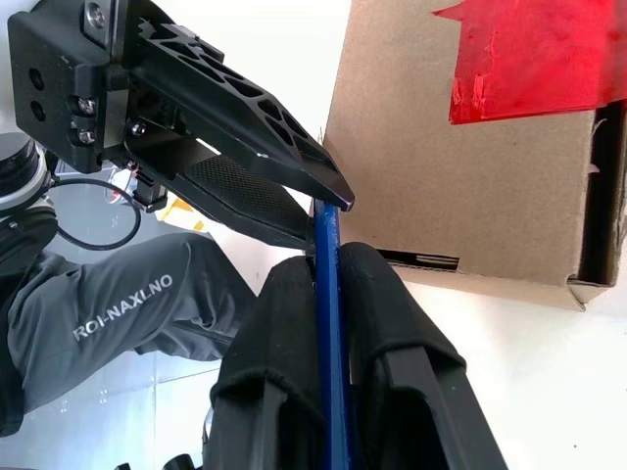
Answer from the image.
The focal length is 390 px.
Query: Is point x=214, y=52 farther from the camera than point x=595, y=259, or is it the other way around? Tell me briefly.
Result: Measured from the camera, the farther of point x=214, y=52 and point x=595, y=259 is point x=214, y=52.
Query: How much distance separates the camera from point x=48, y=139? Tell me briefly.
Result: Along the camera's viewing axis, point x=48, y=139 is 0.120 metres out.
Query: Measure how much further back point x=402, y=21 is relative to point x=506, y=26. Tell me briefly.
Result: How much farther point x=402, y=21 is than point x=506, y=26 from the camera: 0.024 metres.
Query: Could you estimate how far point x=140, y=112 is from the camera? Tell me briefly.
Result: The depth of point x=140, y=112 is 0.121 metres.
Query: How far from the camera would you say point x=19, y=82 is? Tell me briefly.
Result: The range from the camera to point x=19, y=82 is 0.112 metres.
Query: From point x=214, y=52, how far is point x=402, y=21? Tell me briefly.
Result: The estimated distance from point x=402, y=21 to point x=214, y=52 is 0.069 metres.
